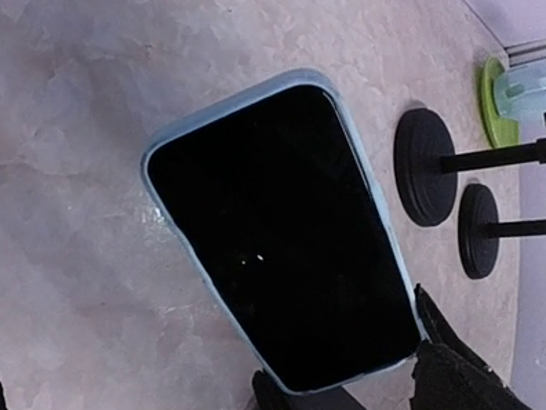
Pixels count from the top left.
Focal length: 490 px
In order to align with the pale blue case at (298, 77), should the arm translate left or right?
right
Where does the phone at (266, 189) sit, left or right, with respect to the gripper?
right
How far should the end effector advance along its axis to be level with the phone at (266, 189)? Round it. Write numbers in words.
eight centimetres
